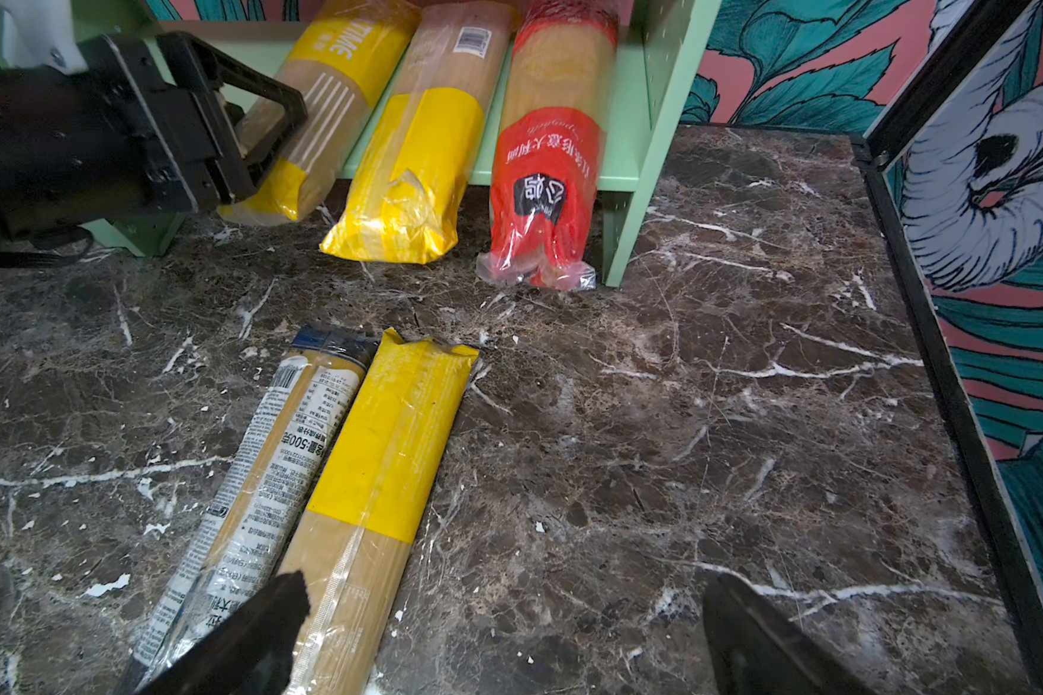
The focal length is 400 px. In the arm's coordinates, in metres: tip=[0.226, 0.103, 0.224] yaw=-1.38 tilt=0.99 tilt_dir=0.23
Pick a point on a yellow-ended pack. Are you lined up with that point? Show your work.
Yellow-ended pack: pixel (410, 181)
Spot straight below the gripper: (516, 605)
Gap right in the image: about -0.054 m
Gap up in the image: about 0.203 m
Image right, in the arm's axes = (cos(yaw), sin(yaw)) = (cos(-1.38), sin(-1.38)) = (0.190, -0.982)
Image up, in the arm's axes = (-sin(yaw), cos(yaw)) = (0.982, 0.190)
Move = gap right * image right + gap up * image up = -0.054 * (0.190, -0.982) + 0.203 * (0.982, 0.190) = (0.189, 0.092) m
New position = tip + move = (0.226, 0.103) + (0.189, 0.092) = (0.415, 0.195) m
Length of the move = sqrt(0.189^2 + 0.092^2) = 0.210 m
Lined up (within 0.02 m)? 0.210 >= 0.02, so no
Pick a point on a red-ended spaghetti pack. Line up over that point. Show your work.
Red-ended spaghetti pack: pixel (556, 102)
Spot straight below the gripper: (516, 605)
Gap right in the image: about 0.037 m
Gap up in the image: about 0.264 m
Image right, in the arm's axes = (cos(yaw), sin(yaw)) = (cos(-1.38), sin(-1.38)) = (0.190, -0.982)
Image up, in the arm's axes = (-sin(yaw), cos(yaw)) = (0.982, 0.190)
Move = gap right * image right + gap up * image up = 0.037 * (0.190, -0.982) + 0.264 * (0.982, 0.190) = (0.266, 0.014) m
New position = tip + move = (0.226, 0.103) + (0.266, 0.014) = (0.492, 0.117) m
Length of the move = sqrt(0.266^2 + 0.014^2) = 0.266 m
Lined up to begin with (within 0.02 m)? 0.266 >= 0.02, so no
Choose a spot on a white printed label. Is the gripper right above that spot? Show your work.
White printed label: pixel (292, 366)
Spot straight below the gripper: (516, 605)
Gap right in the image: about -0.185 m
Gap up in the image: about 0.167 m
Image right, in the arm's axes = (cos(yaw), sin(yaw)) = (cos(-1.38), sin(-1.38)) = (0.190, -0.982)
Image up, in the arm's axes = (-sin(yaw), cos(yaw)) = (0.982, 0.190)
Move = gap right * image right + gap up * image up = -0.185 * (0.190, -0.982) + 0.167 * (0.982, 0.190) = (0.129, 0.213) m
New position = tip + move = (0.226, 0.103) + (0.129, 0.213) = (0.355, 0.316) m
Length of the move = sqrt(0.129^2 + 0.213^2) = 0.249 m
Lined up (within 0.02 m)? 0.249 >= 0.02, so no
